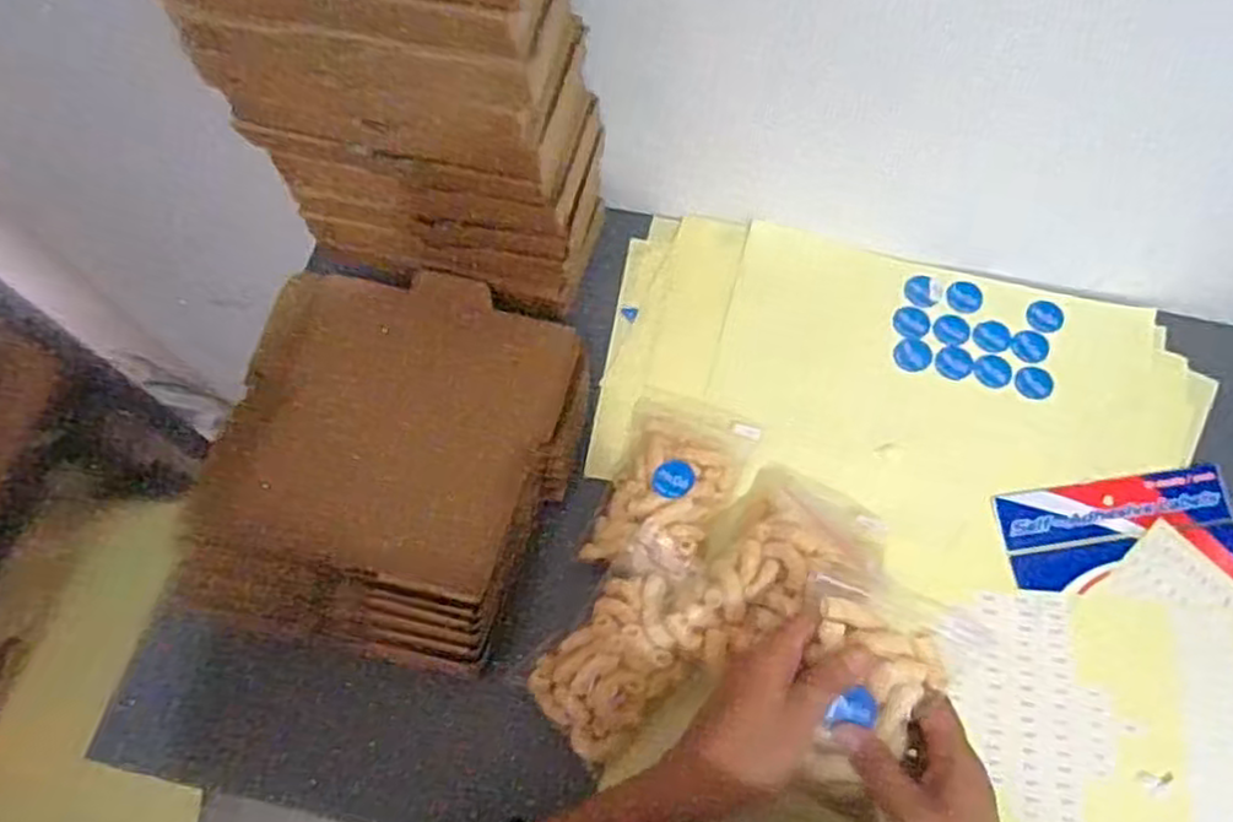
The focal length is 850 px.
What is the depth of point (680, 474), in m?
0.59
